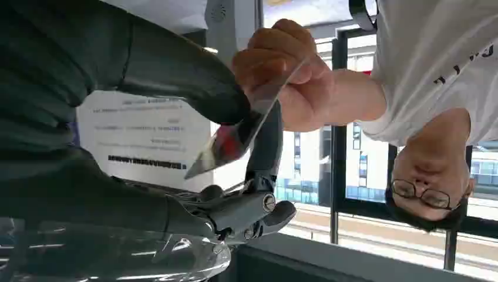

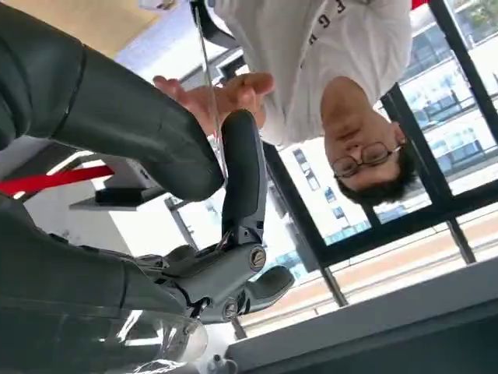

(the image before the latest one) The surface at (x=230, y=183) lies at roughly 3.62 metres from the camera.
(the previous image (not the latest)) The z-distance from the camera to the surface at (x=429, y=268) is 2.75 metres.
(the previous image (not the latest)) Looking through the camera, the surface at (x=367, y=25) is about 1.00 metres away.
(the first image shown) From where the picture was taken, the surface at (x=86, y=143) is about 4.33 metres away.
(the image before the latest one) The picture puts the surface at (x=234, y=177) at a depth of 3.68 metres.
